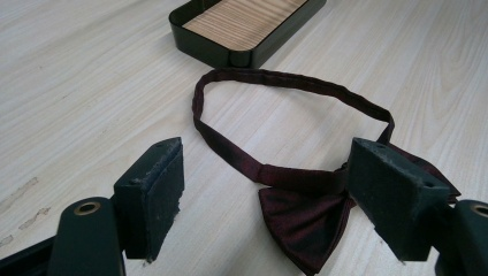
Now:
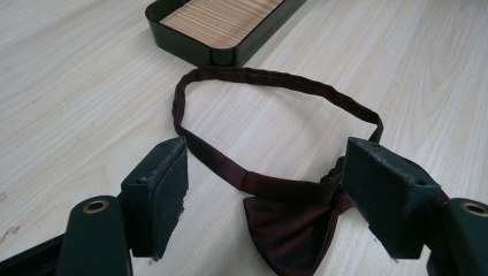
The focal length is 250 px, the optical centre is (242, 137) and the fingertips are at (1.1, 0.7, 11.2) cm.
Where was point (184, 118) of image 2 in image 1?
[202, 114]
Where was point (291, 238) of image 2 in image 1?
[305, 226]
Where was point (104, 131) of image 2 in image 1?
[127, 125]
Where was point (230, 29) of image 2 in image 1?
[247, 34]
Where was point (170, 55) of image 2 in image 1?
[190, 58]
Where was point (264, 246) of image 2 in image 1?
[278, 233]
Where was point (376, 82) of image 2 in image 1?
[387, 86]
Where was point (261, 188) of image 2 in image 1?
[276, 178]
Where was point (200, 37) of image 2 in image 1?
[219, 40]
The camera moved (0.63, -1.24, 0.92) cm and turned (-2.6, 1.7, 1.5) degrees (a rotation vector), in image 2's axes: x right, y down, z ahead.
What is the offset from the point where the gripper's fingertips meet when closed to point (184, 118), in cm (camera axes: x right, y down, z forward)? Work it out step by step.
Same point in image 1: (202, 114)
Lens distortion: small, but the shift is too small to rely on once the turn is undone
Depth by eye ≈ 19.9 cm
Right of the camera = (x − centre x) × depth ÷ focal length = (184 − 242) × 19.9 ÷ 250 = -4.6 cm
Down from the camera = (y − centre y) × depth ÷ focal length = (118 − 137) × 19.9 ÷ 250 = -1.5 cm
From the fingertips = (right, down, depth) − fingertips = (-4.6, -1.5, 19.9) − (1.1, 0.7, 11.2) = (-5.7, -2.2, 8.7) cm
Would the fingertips close on that exact spot? no
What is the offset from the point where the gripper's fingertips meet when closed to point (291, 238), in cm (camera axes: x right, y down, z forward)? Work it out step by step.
Same point in image 1: (305, 226)
Lens distortion: small
Without the rotation = (305, 226) rotated by (2.6, -1.7, -1.5) degrees = (298, 211)
Parallax in y = 211 − 238 = -27 px
Pixels from centre = 211 − 137 = 74 px
Depth = (focal length × move down − pixels from centre × move ahead) ÷ parallax = (250 × (-1.24) − 74 × 0.92) ÷ (-27) = (-310 − 68.08) ÷ (-27) = -378.08 ÷ (-27) = 14.0 cm
Right of the camera = (x − centre x) × depth ÷ focal length = (291 − 242) × 14.0 ÷ 250 = 2.7 cm
Down from the camera = (y − centre y) × depth ÷ focal length = (238 − 137) × 14.0 ÷ 250 = 5.7 cm
From the fingertips = (right, down, depth) − fingertips = (2.7, 5.7, 14.0) − (1.1, 0.7, 11.2) = (1.6, 5.0, 2.8) cm
Would the fingertips close on that exact spot? no
